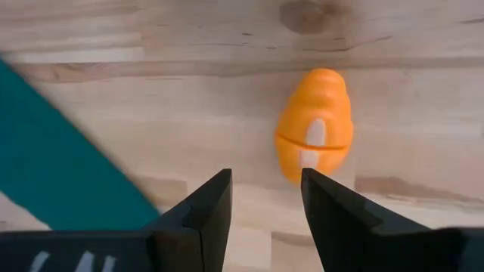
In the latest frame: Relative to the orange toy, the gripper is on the left.
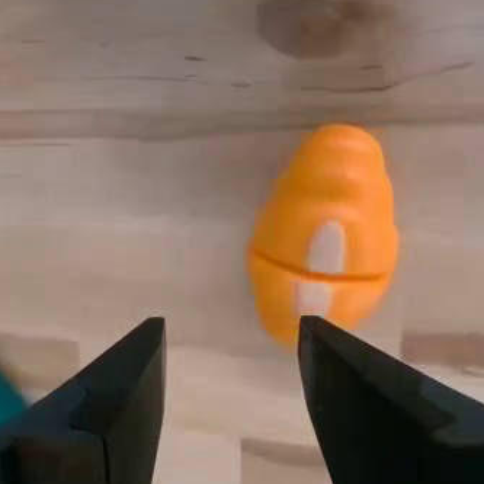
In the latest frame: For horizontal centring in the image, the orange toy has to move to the left.
